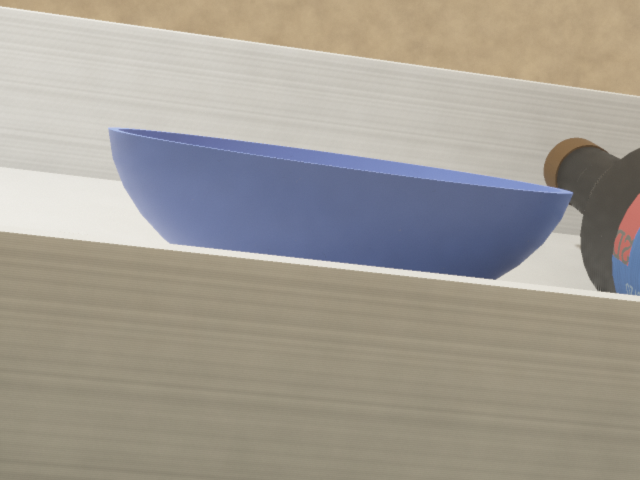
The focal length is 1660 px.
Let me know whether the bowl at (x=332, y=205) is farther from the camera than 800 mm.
no
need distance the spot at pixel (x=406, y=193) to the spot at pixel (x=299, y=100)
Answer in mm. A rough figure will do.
359 mm
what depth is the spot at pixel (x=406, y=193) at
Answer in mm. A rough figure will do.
422 mm
